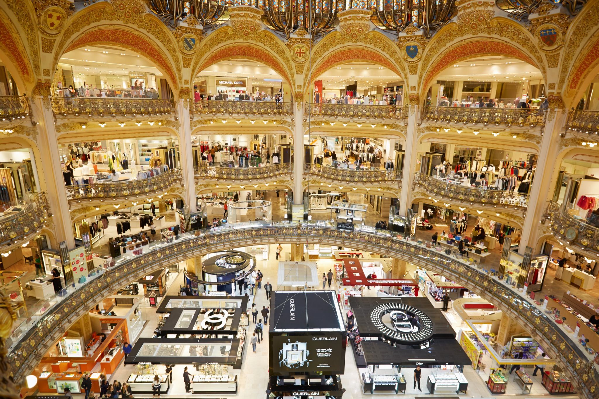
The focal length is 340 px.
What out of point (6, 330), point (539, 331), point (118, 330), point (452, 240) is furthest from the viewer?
point (452, 240)

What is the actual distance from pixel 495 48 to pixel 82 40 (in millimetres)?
21210

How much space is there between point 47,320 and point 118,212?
44.5 ft

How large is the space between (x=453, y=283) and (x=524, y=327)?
6.98m

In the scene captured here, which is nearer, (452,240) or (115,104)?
(115,104)

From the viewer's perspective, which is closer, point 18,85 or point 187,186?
point 18,85

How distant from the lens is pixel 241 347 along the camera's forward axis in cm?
1705

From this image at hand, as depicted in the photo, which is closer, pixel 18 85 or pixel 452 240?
pixel 18 85

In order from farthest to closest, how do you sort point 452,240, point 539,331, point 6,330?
point 452,240
point 539,331
point 6,330

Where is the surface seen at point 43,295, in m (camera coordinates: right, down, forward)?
(-10.76, 4.06, 14.46)

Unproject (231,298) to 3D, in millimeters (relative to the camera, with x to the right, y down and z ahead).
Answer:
(-3863, 5608, 19438)

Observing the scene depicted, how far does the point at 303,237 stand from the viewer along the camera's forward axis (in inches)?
909

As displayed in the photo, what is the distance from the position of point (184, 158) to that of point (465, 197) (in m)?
17.3

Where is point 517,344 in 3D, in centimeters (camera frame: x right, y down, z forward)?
(1064, 709, 1680)

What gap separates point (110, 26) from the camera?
1717 cm

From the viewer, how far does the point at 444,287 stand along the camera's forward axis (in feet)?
71.3

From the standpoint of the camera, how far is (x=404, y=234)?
22.5 meters

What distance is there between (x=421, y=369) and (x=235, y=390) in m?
9.22

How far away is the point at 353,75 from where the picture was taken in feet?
86.6

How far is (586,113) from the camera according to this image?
14.4m

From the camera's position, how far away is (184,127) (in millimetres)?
21609

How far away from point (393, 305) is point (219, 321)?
9011 mm

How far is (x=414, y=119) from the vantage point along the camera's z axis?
863 inches
